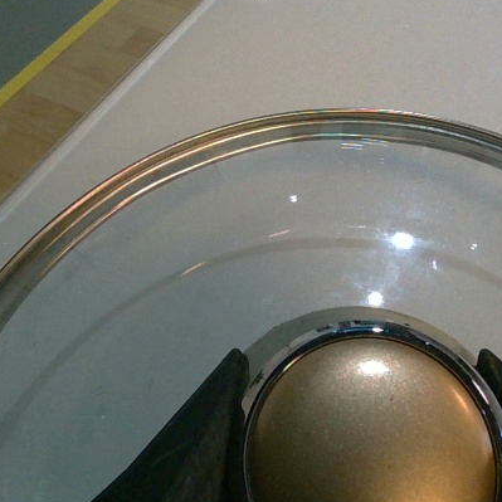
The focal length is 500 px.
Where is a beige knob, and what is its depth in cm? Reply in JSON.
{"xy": [370, 453], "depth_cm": 7.7}
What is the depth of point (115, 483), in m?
0.065
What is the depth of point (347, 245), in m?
0.184
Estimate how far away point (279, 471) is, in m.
0.075
